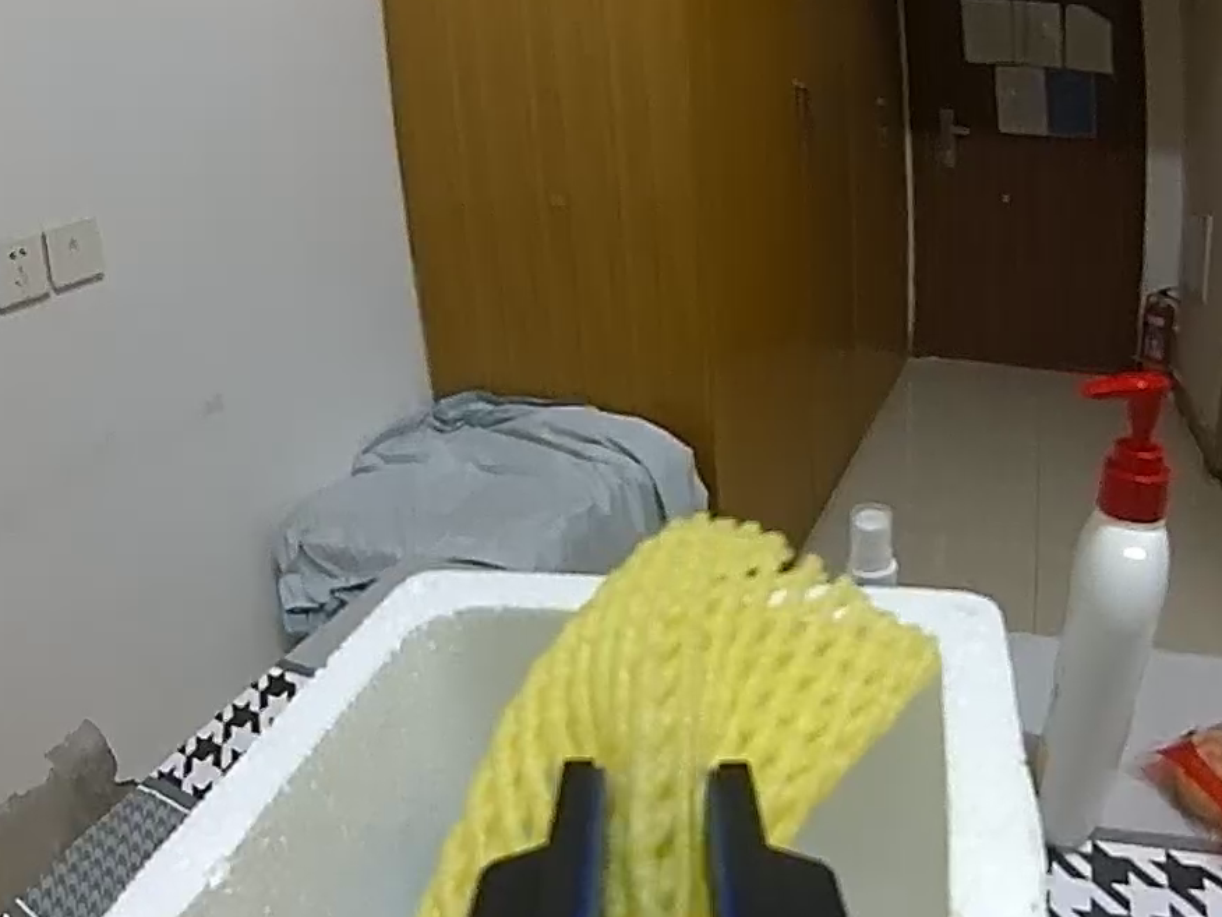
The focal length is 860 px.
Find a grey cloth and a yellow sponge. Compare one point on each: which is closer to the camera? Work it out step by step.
Grey cloth: pixel (477, 482), depth ≈ 136.3 cm
Yellow sponge: pixel (709, 652), depth ≈ 14.4 cm
Depths: 14.4 < 136.3
Closer: yellow sponge
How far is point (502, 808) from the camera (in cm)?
13.5
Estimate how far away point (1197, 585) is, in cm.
188.5
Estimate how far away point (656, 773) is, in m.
0.125
